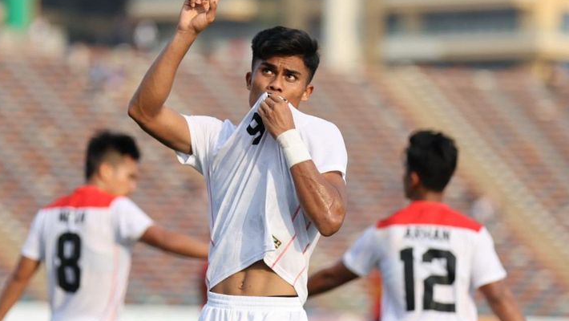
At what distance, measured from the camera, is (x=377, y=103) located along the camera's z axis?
2961 inches

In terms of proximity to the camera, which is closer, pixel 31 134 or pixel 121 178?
pixel 121 178

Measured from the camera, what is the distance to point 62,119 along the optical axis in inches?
2619

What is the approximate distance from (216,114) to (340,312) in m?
11.1

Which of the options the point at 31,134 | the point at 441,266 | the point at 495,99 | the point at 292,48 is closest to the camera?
the point at 292,48

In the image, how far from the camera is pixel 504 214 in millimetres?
67781

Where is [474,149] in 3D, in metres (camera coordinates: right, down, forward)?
(4.59, -0.26, 72.53)

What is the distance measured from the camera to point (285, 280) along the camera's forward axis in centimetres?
1129

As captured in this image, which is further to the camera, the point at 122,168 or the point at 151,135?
the point at 122,168

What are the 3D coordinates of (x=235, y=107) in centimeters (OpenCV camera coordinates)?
(-116, -126, 7075)

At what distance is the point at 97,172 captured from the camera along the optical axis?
685 inches

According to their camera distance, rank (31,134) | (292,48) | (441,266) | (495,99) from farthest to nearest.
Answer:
(495,99) → (31,134) → (441,266) → (292,48)

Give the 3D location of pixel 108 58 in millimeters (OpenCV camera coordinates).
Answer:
(-4201, -2440, 71545)

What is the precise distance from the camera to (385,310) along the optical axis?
15.3m

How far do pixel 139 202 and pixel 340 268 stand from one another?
47.4 meters

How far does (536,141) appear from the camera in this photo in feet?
244

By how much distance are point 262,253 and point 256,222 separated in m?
0.12

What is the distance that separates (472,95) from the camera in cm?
7779

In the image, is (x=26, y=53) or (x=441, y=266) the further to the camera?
(x=26, y=53)

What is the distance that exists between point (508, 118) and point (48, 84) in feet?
42.9

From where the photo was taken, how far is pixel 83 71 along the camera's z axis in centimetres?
7048

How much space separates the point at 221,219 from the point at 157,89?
2.05 feet

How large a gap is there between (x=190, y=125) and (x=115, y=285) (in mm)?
5590
